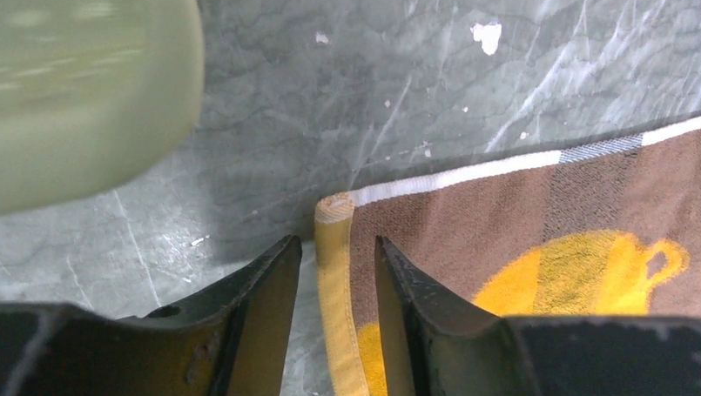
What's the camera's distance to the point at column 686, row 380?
I'd estimate 1.2 inches.
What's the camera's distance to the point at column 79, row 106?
I'd estimate 4.5 inches.
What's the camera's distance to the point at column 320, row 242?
I'd estimate 5.8 inches.
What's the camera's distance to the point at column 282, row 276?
I'd estimate 4.5 inches.
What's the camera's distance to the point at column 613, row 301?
I'd estimate 8.7 inches.
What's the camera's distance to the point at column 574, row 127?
I'd estimate 6.6 inches.
